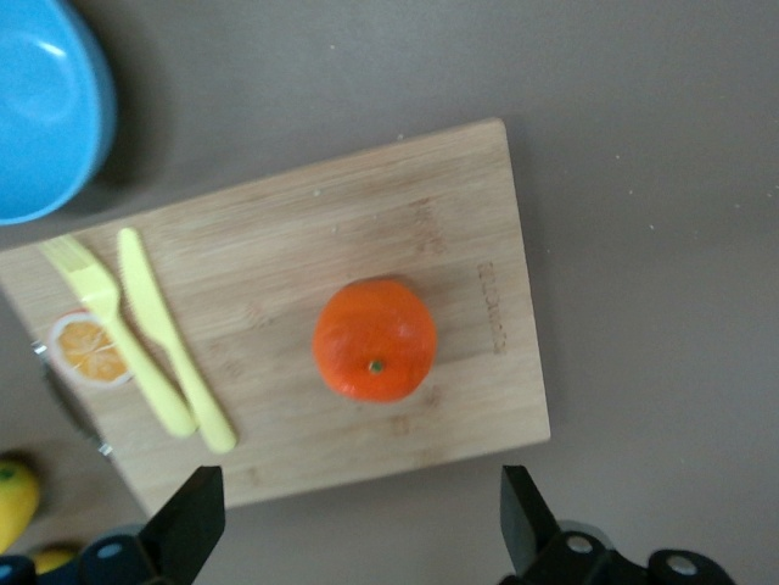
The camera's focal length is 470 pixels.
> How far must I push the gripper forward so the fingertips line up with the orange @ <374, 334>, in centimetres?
9.9
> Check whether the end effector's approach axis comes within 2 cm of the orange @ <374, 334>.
no
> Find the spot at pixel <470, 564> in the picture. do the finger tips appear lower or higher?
higher
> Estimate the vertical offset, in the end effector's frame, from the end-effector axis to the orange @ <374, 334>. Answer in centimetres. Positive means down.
-3.4
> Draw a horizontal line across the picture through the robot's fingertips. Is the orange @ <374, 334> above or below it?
above
